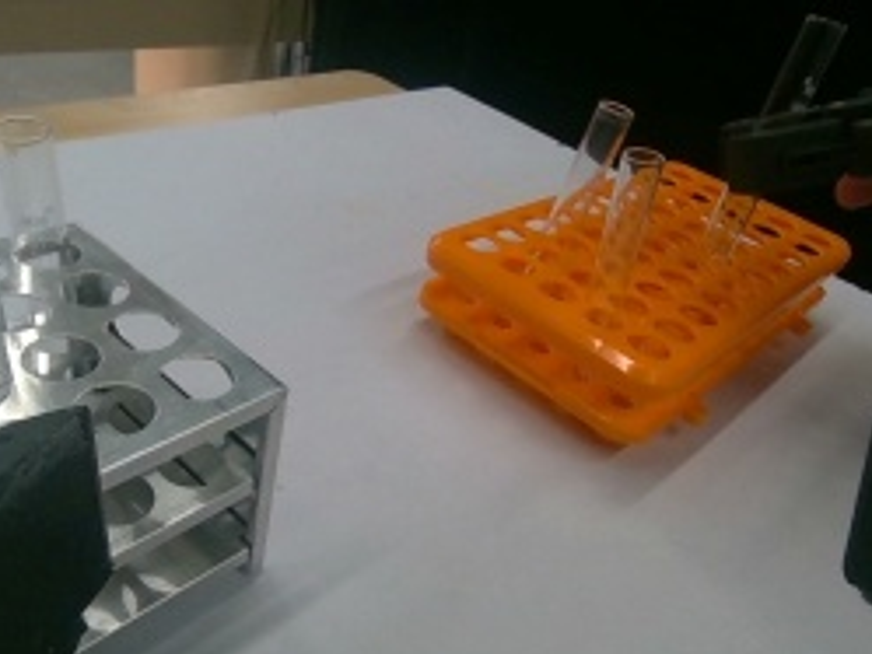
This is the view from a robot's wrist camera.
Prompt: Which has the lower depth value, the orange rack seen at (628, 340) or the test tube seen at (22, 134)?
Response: Checking the orange rack seen at (628, 340) against the test tube seen at (22, 134), the one with less depth is the test tube.

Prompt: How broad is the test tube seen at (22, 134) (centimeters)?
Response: The width across the test tube seen at (22, 134) works out to 1.5 centimeters.

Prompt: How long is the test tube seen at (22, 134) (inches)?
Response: The length of the test tube seen at (22, 134) is about 1.4 inches.

